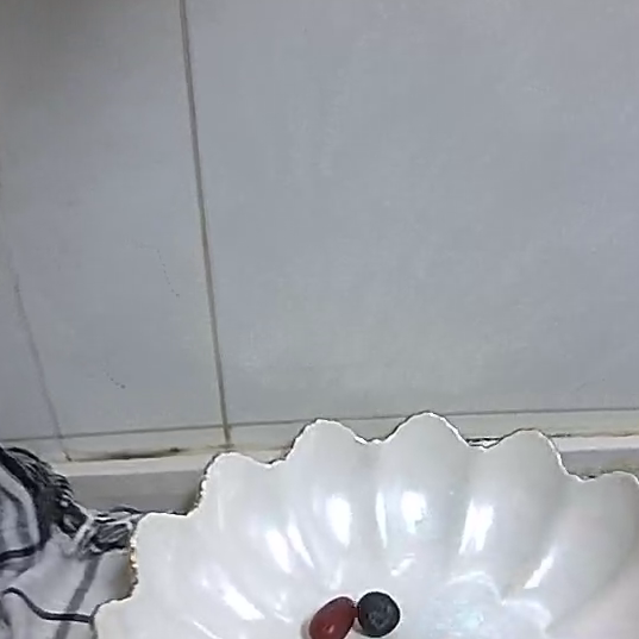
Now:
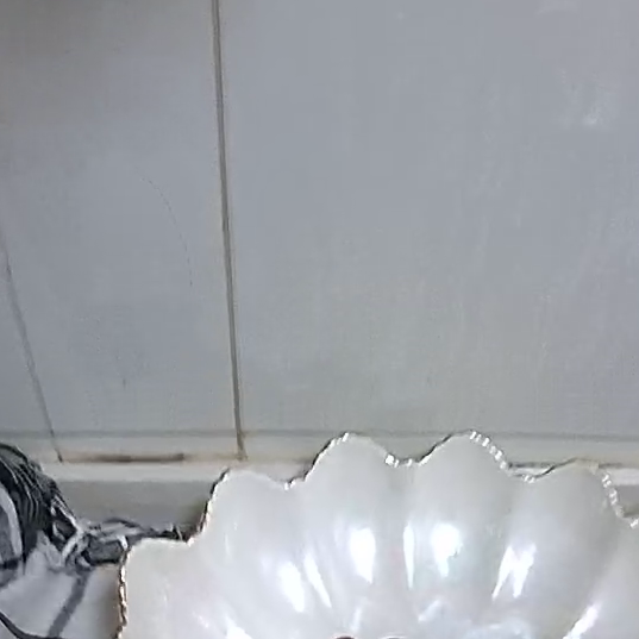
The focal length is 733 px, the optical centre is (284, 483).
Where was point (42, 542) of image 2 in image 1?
[55, 531]
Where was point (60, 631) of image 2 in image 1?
[76, 608]
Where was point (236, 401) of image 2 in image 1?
[221, 398]
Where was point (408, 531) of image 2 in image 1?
[379, 499]
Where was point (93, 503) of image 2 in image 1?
[100, 495]
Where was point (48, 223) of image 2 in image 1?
[51, 248]
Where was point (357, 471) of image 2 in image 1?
[330, 451]
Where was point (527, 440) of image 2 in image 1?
[481, 416]
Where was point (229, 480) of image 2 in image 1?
[218, 462]
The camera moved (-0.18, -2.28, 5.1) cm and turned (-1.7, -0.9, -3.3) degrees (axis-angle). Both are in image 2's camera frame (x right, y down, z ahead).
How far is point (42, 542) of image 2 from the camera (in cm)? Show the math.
In image 1: (55, 531)
Lens distortion: too large to triangulate
Depth ≈ 38.2 cm
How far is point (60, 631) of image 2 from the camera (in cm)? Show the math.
In image 1: (76, 608)
Lens distortion: too large to triangulate
Depth ≈ 36.0 cm
